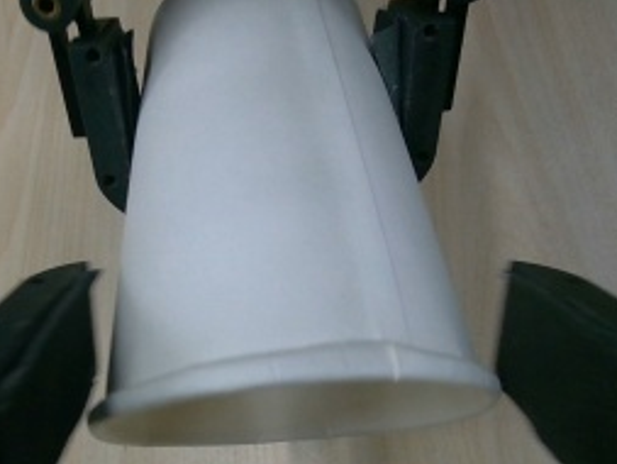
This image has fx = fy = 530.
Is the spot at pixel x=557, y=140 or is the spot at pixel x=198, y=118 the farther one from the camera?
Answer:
spot at pixel x=557, y=140
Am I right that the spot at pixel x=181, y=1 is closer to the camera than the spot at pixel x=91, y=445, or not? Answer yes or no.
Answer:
Yes.
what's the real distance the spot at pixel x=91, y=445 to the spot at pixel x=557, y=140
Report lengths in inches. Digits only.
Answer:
7.1
